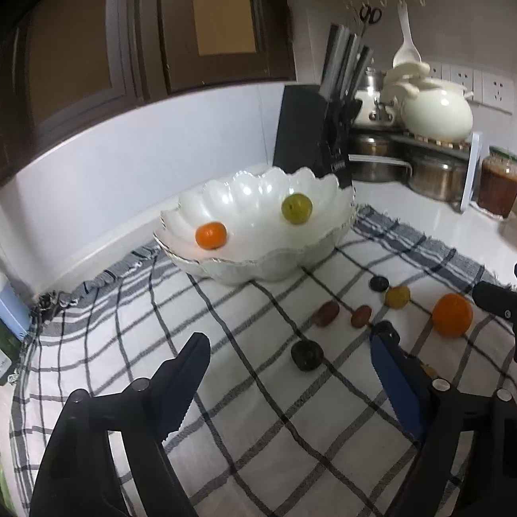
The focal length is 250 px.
Prompt: Tell me the width of the green fruit @ (296, 207) in the real world. (Unit: m) Number only.
Response: 0.047

Prompt: Which one is more distant from the lens: the green fruit @ (296, 207) or the checked cloth @ (269, 438)?
Response: green fruit

